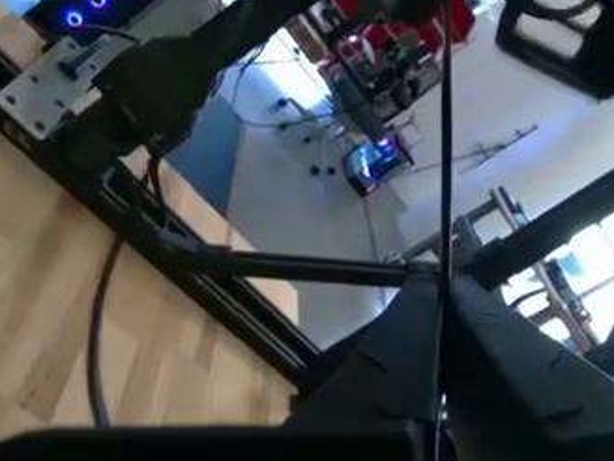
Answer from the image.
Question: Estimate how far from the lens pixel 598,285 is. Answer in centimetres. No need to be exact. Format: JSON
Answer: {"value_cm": 431}

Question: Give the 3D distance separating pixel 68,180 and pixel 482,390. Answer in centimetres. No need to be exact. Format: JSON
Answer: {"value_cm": 57}

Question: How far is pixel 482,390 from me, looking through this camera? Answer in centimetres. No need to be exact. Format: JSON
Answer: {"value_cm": 8}

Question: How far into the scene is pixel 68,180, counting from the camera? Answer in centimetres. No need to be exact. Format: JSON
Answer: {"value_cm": 59}

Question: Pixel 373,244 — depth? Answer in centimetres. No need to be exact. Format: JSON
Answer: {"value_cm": 411}

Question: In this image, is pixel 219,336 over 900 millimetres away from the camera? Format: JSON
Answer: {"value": false}

